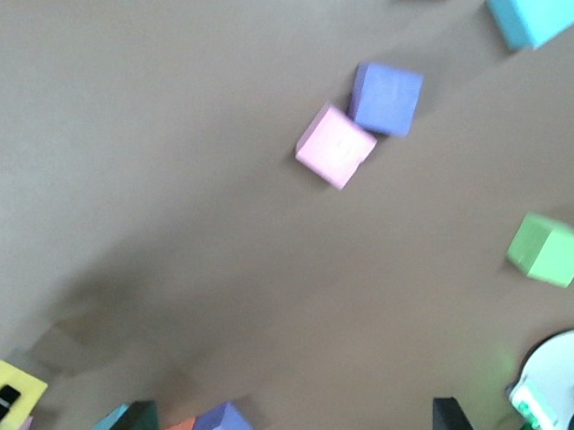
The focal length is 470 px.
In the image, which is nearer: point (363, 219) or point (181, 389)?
point (363, 219)

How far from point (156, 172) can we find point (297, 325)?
0.885 ft

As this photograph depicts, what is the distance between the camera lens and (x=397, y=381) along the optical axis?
668 millimetres

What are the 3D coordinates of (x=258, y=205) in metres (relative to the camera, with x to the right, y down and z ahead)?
(-0.033, -0.011, 0.572)

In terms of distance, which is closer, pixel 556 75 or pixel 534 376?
pixel 556 75

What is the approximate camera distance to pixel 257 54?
0.512 metres

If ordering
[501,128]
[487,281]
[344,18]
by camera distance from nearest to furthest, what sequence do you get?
1. [344,18]
2. [501,128]
3. [487,281]

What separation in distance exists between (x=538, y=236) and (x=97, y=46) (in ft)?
1.784

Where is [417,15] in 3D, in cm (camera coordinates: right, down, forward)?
(14.0, -21.4, 49.5)

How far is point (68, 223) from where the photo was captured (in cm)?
58.2

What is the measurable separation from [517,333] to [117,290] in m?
0.554

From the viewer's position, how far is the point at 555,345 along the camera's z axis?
0.631m

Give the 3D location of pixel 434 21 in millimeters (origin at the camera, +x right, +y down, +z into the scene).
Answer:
(159, -209, 496)

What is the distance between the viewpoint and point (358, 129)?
0.480 meters

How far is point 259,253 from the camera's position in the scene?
594mm

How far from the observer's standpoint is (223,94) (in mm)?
527

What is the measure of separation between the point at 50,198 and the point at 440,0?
1.618ft

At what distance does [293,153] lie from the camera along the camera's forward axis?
54.9cm

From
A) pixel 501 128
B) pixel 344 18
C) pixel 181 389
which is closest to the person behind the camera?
pixel 344 18

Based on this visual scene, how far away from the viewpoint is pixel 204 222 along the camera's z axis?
1.903 ft

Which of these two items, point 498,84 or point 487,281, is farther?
point 487,281

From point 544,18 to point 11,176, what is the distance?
23.48 inches

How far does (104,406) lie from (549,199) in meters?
0.676
